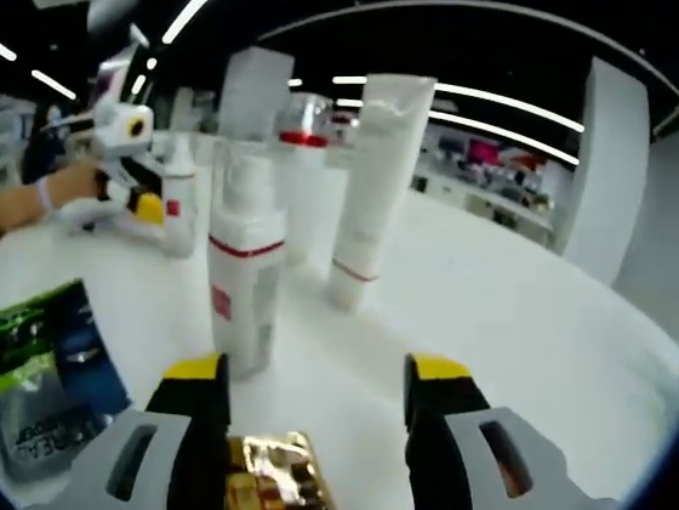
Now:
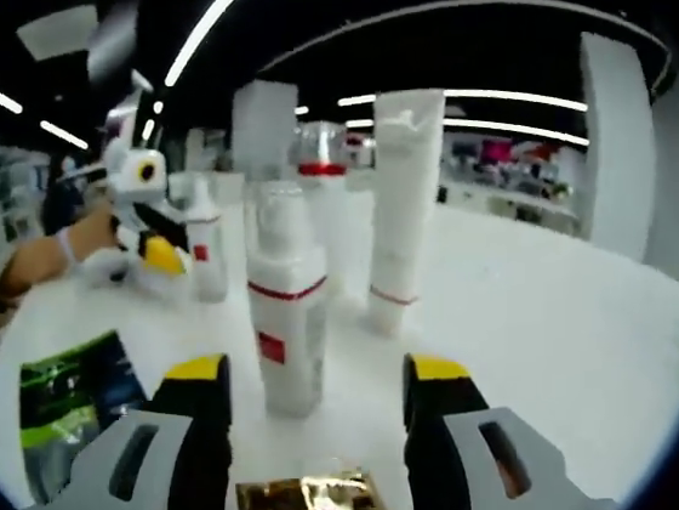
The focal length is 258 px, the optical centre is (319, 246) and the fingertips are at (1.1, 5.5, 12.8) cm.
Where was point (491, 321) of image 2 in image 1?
[452, 312]
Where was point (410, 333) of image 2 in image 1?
[369, 310]
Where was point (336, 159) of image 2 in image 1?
[318, 132]
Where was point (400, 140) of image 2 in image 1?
[383, 122]
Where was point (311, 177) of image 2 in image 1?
[289, 145]
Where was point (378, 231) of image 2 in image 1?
[348, 207]
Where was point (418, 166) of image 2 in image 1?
[397, 151]
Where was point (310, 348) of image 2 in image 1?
[258, 309]
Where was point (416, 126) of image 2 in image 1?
[401, 112]
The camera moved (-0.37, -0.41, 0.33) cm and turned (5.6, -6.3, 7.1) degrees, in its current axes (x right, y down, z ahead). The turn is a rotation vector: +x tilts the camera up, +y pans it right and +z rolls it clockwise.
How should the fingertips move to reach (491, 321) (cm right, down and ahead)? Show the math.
Match in image 1: (452, 312)
Lens distortion: too large to triangulate
Depth by eye ~ 19.8 cm
Right of the camera ~ 16.4 cm
Down from the camera ~ 7.2 cm
Offset = (right, down, depth) - fingertips = (16.4, 7.2, 19.8) - (1.1, 5.5, 12.8) = (15.3, 1.7, 7.0) cm
Between the fingers? no
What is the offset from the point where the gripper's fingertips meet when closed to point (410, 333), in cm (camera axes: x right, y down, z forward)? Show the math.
Match in image 1: (369, 310)
Lens distortion: small
Corrected for the turn = (369, 310) rotated by (-5.6, 6.3, -7.1) degrees = (411, 331)
Shift in y = 331 - 333 = -2 px, too small to triangulate
Depth by eye ~ 19.5 cm
Right of the camera ~ 7.5 cm
Down from the camera ~ 7.2 cm
Offset = (right, down, depth) - fingertips = (7.5, 7.2, 19.5) - (1.1, 5.5, 12.8) = (6.4, 1.7, 6.7) cm
Between the fingers? no
